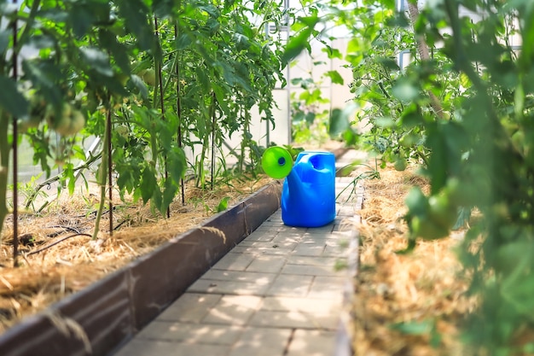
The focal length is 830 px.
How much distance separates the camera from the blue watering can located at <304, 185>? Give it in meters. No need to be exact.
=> 2.86 m
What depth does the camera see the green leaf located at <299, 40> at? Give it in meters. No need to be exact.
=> 1.68 m
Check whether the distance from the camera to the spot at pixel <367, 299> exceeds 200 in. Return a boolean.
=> False
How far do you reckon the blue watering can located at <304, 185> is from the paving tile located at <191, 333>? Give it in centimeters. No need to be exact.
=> 112 cm
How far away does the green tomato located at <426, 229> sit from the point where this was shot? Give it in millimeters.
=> 1608 mm
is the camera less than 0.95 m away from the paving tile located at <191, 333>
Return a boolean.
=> False
